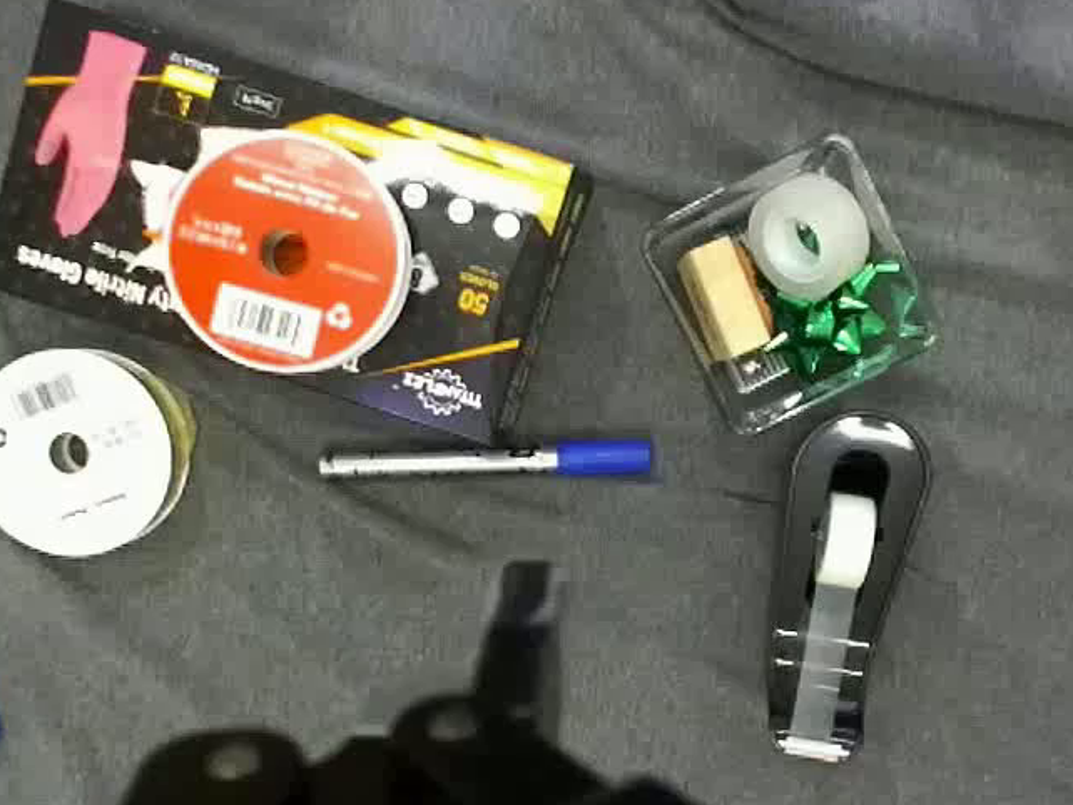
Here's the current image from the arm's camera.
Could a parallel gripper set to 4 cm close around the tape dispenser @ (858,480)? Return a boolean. False
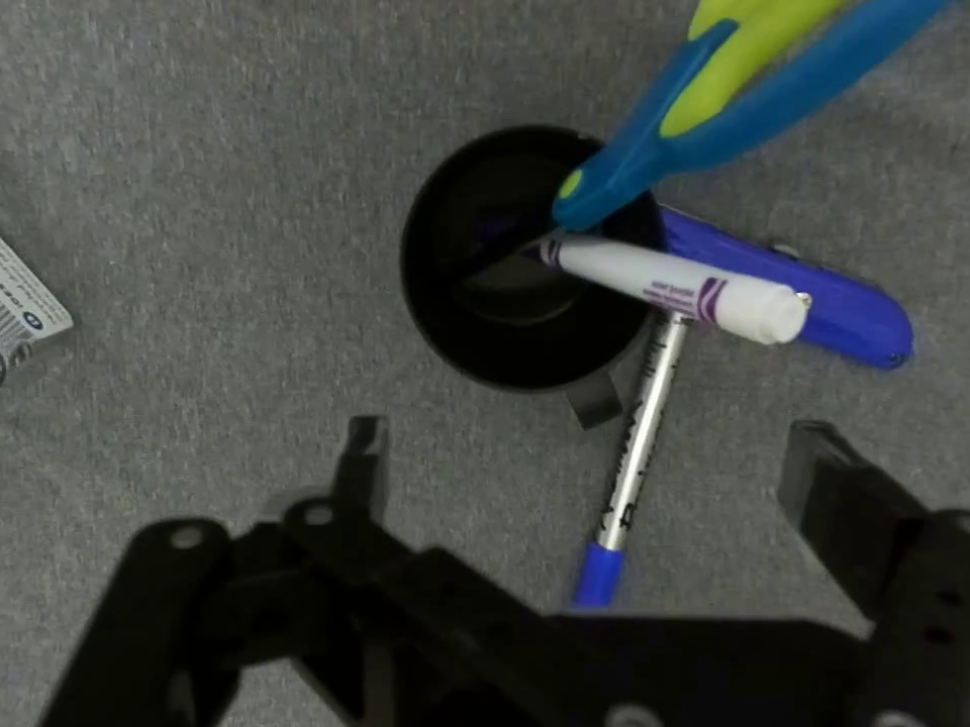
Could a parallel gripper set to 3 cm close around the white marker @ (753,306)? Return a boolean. True
